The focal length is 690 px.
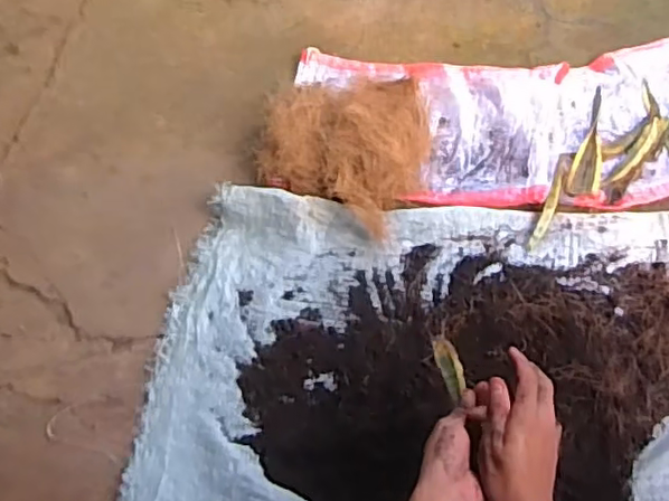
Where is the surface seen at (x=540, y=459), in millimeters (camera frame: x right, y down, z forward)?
(177, 178, 563)

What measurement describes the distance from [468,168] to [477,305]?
0.258 m

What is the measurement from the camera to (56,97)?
48.82 inches

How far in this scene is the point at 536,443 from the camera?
565 mm

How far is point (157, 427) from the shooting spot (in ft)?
2.729

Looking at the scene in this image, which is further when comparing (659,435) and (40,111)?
(40,111)

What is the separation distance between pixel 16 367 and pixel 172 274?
21.8 centimetres

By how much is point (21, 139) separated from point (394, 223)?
0.629 m

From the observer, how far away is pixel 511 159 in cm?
100.5

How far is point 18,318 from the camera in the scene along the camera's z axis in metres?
0.968

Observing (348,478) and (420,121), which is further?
(420,121)

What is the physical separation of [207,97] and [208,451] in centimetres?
62.0

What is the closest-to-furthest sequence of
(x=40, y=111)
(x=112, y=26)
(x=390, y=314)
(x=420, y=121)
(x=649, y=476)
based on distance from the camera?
(x=649, y=476), (x=390, y=314), (x=420, y=121), (x=40, y=111), (x=112, y=26)

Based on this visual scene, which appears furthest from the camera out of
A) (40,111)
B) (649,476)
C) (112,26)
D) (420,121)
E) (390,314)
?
(112,26)

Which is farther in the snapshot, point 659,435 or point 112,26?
point 112,26

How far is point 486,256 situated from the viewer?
2.966 ft

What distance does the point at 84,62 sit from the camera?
4.247 feet

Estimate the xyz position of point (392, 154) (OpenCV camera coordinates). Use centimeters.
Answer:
(8.4, -13.3, 96.5)

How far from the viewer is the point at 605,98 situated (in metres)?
1.067

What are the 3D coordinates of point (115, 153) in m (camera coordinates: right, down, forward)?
(-0.329, -0.147, 1.130)

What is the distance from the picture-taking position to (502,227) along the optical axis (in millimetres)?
922

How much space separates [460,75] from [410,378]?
21.94 inches

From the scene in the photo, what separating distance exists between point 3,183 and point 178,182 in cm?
26.6
